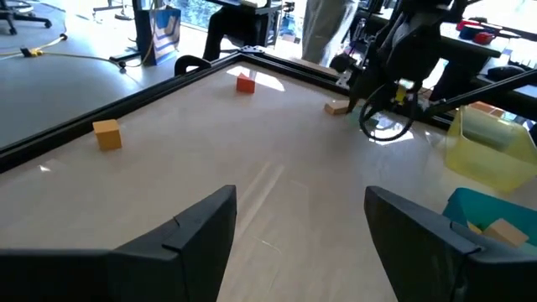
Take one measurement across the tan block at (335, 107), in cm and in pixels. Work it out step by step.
Physical size ~ 5.2 cm
Endpoints: (325, 107), (347, 107)
Size in pixels = 347 - 325 = 22 px
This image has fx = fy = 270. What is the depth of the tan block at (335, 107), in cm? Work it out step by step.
Distance = focal length * physical size / size in pixels = 270 * 5.2 / 22 = 63.8 cm
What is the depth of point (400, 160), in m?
0.508
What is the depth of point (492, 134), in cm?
61.0
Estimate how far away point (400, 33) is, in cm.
36.8
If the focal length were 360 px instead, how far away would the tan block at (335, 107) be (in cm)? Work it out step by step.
Distance = focal length * physical size / size in pixels = 360 * 5.2 / 22 = 85.1 cm
